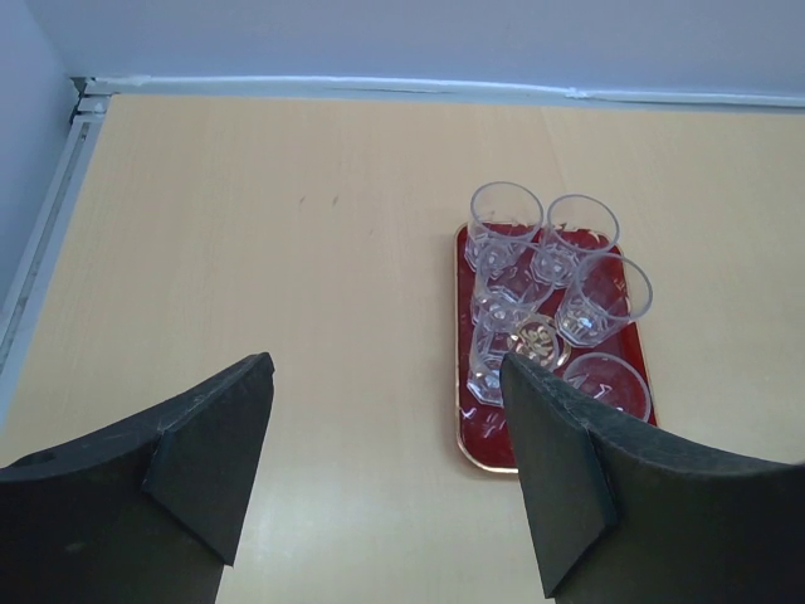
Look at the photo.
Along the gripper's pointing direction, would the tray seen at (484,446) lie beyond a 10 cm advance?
No.

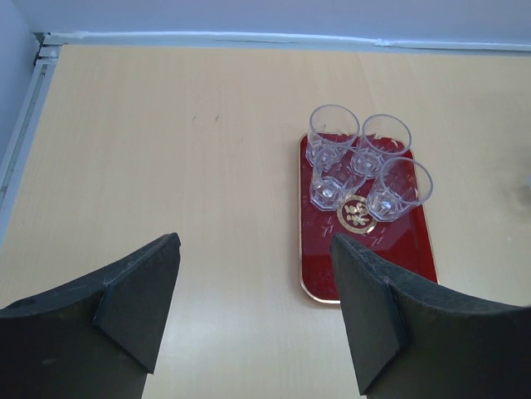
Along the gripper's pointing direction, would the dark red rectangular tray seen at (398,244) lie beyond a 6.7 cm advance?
Yes.

